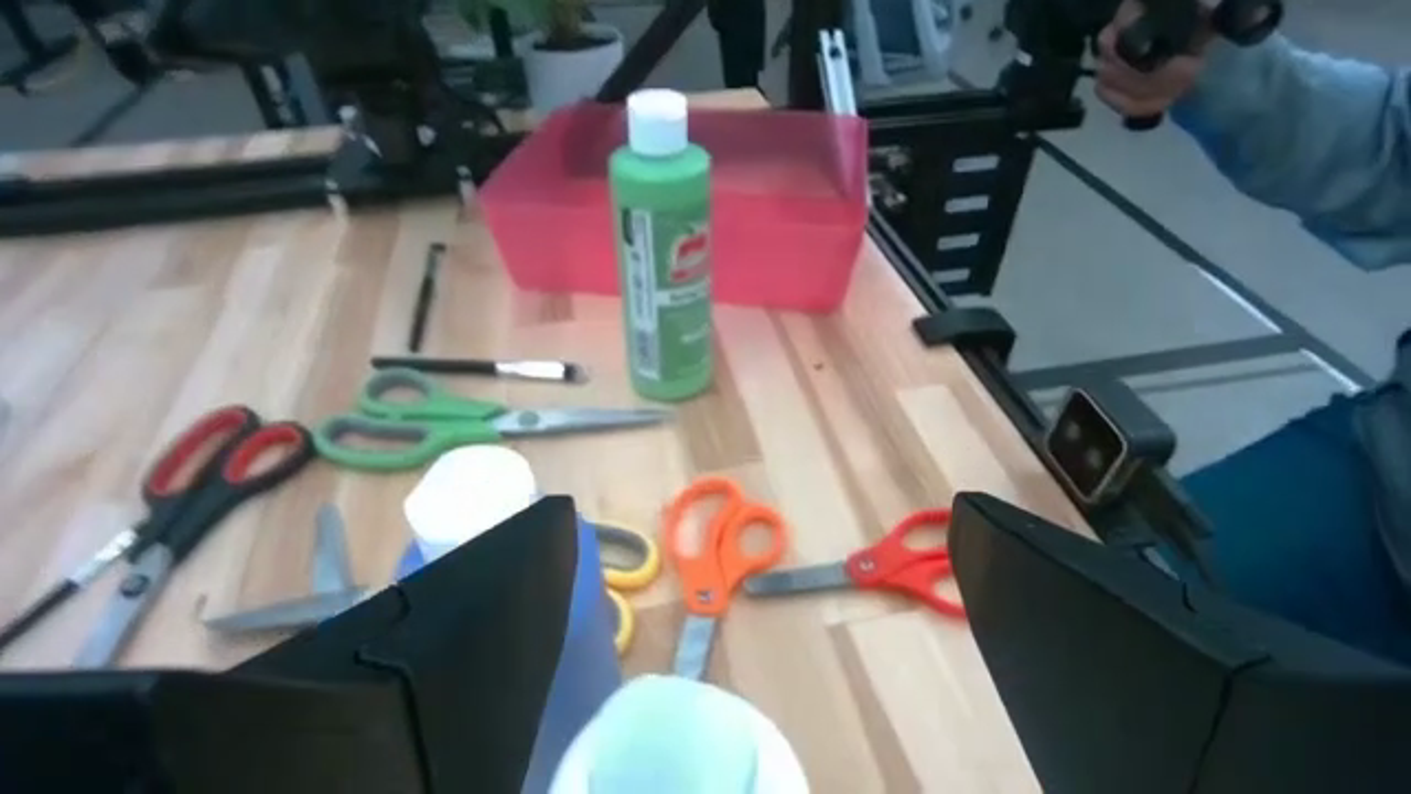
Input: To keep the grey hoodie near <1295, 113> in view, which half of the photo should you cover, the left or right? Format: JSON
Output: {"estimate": "left"}
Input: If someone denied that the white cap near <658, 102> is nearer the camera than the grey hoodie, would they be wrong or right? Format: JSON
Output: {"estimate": "wrong"}
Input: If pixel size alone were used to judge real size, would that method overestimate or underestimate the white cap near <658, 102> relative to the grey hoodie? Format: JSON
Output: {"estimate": "overestimate"}
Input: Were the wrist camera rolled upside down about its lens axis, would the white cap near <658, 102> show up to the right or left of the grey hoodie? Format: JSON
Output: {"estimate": "right"}
